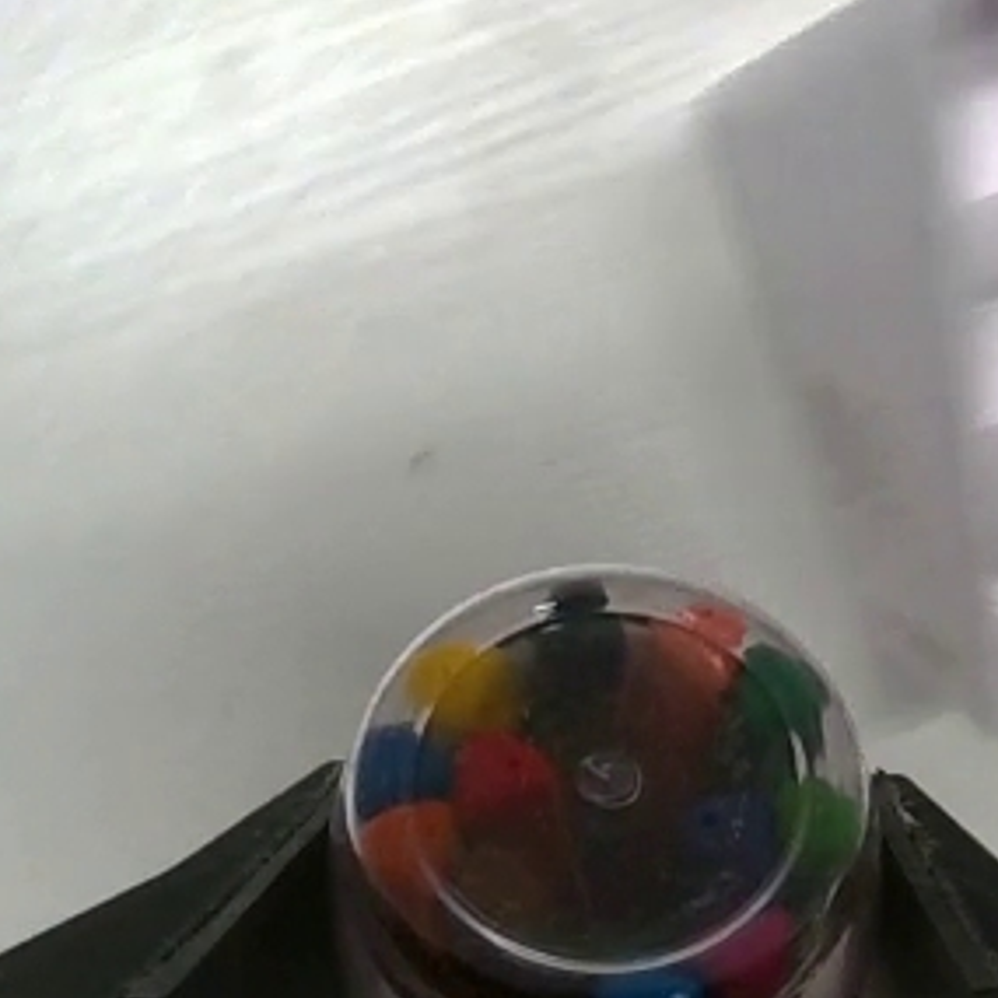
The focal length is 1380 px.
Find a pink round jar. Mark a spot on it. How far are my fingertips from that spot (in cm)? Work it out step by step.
Where the fingertips would meet: pixel (614, 802), depth: about 14.9 cm
Pink round jar: pixel (604, 849), depth: about 11.1 cm
Ahead = object depth - fingertip depth = 11.1 - 14.9 = -3.8 cm
Right of the fingertips: about 0.1 cm
Down from the fingertips: about 0.0 cm
Straight-line distance = sqrt(ahead^2 + right^2 + down^2) = sqrt((-3.8)^2 + 0.1^2 + 0.0^2) = 3.8 cm
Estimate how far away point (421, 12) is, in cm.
27.8
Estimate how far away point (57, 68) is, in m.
0.266
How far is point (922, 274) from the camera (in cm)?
22.2
